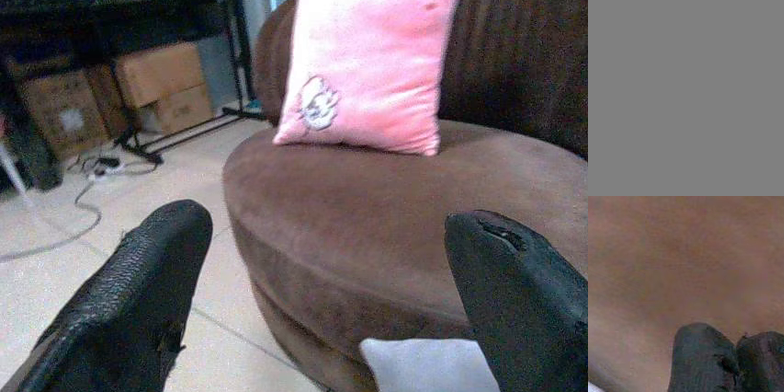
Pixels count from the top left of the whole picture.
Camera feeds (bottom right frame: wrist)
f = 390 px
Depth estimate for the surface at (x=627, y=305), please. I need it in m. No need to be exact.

It's 0.33 m away.

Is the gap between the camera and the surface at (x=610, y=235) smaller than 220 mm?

no

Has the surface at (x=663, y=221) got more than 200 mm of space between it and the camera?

yes

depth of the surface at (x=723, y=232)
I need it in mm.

It's 384 mm away.

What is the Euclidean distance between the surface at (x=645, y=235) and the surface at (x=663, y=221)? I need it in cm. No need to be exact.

~3 cm

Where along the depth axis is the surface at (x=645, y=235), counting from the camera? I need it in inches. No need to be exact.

The surface at (x=645, y=235) sits about 15 in away.

